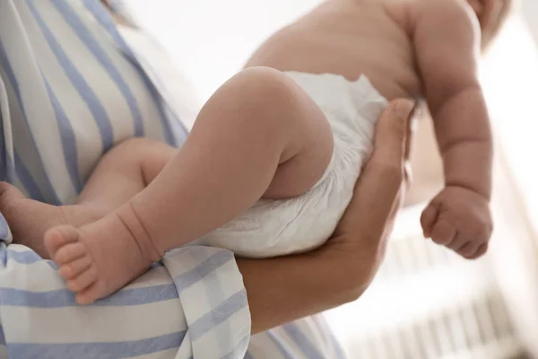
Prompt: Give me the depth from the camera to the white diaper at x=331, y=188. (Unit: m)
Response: About 0.509 m from the camera.

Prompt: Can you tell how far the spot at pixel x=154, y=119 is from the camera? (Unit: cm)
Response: It's 57.7 cm away.

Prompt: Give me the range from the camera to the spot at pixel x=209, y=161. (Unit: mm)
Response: Depth: 443 mm.

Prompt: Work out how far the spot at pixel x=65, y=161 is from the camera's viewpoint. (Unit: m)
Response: The camera is 0.518 m from the spot at pixel x=65, y=161.

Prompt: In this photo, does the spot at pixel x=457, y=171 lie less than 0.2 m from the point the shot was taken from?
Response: no

